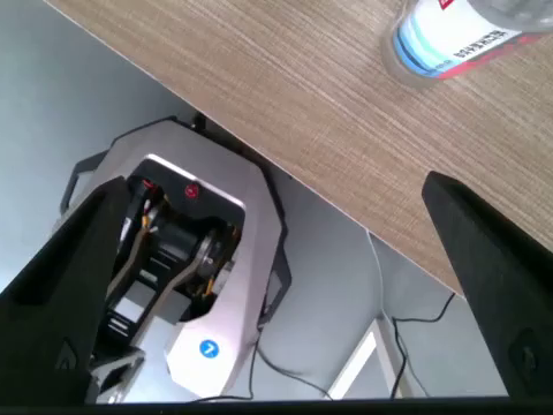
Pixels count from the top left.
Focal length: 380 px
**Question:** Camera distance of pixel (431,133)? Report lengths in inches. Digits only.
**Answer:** 11.6

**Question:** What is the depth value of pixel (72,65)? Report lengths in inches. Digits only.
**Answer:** 39.6

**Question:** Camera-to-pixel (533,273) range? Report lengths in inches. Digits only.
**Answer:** 3.4

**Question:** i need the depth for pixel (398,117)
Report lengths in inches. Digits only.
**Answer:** 11.6

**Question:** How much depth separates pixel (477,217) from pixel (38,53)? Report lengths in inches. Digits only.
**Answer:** 35.8

